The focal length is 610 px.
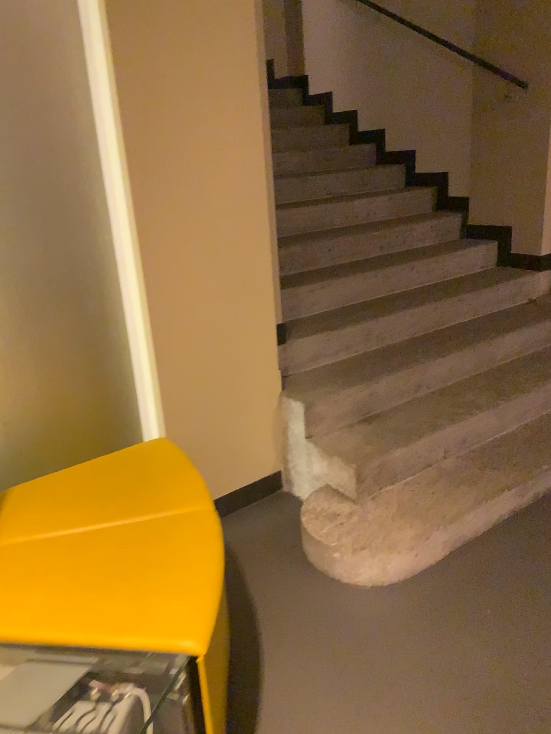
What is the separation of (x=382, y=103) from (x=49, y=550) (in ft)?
13.3

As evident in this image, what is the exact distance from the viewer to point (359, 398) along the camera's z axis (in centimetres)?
262

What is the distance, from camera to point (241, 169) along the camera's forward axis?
7.31 feet

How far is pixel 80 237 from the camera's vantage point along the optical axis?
207cm

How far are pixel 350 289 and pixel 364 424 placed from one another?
944 millimetres

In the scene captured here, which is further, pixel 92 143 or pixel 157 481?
pixel 92 143

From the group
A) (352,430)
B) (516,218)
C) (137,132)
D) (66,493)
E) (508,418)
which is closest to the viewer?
(66,493)

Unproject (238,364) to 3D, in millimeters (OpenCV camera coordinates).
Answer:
(-143, 21, 2420)

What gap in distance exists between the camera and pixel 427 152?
14.0 feet

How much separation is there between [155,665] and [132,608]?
0.13 m

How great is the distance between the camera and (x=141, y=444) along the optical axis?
2.09m

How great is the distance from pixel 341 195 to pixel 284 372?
1782 millimetres

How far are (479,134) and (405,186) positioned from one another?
1.98ft

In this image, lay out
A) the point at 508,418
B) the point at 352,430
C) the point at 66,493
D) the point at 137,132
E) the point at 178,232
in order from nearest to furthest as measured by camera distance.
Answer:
the point at 66,493
the point at 137,132
the point at 178,232
the point at 352,430
the point at 508,418

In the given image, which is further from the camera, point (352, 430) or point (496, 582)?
point (352, 430)

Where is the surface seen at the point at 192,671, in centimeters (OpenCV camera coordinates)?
(-17, 64, 125)

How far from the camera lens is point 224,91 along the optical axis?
211 cm

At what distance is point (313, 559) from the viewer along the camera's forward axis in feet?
7.07

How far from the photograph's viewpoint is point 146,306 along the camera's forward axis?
2133 mm

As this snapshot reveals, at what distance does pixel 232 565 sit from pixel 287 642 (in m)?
0.43

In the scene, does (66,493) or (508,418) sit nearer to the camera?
(66,493)

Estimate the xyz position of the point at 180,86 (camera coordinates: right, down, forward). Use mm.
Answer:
(-308, -901, 2014)

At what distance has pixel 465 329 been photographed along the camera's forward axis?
326cm
